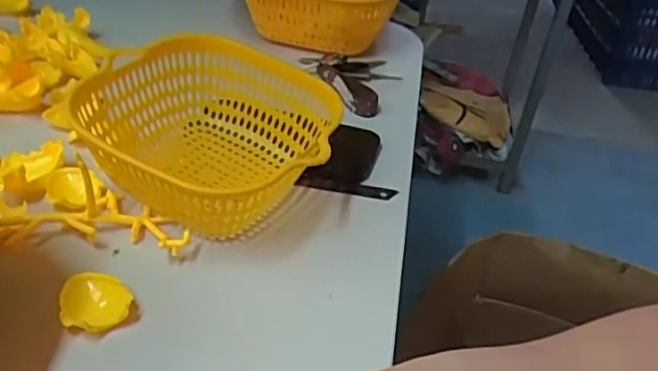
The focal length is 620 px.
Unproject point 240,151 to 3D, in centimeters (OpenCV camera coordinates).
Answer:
(-7.3, -2.8, 50.5)

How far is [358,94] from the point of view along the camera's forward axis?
60.5cm

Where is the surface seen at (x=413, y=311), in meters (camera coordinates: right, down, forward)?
(0.147, 0.220, 1.074)

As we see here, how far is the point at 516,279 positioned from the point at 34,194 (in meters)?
0.797

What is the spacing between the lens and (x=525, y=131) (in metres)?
1.996

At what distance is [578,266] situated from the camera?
989 mm

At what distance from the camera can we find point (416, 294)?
1066 millimetres

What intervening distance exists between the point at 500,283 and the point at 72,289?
80.8 cm

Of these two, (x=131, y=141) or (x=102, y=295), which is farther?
(x=131, y=141)

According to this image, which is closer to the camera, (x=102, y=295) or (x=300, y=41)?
(x=102, y=295)

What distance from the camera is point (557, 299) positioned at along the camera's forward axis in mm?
1033

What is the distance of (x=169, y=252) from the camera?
0.408m

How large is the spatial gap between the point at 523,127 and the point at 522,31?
53.8cm

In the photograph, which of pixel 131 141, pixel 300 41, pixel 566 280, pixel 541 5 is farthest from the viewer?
pixel 541 5

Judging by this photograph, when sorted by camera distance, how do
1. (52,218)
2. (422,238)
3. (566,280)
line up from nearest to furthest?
(52,218)
(566,280)
(422,238)

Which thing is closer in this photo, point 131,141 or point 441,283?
point 131,141

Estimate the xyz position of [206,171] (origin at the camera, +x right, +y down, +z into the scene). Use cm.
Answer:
(-9.5, -1.1, 47.9)

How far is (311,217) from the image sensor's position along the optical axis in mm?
473

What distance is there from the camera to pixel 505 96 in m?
2.052

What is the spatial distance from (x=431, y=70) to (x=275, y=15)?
4.191ft

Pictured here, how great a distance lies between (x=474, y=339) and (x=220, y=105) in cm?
75.5

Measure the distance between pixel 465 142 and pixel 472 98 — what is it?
15.9 centimetres

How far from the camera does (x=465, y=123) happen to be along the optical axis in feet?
5.613
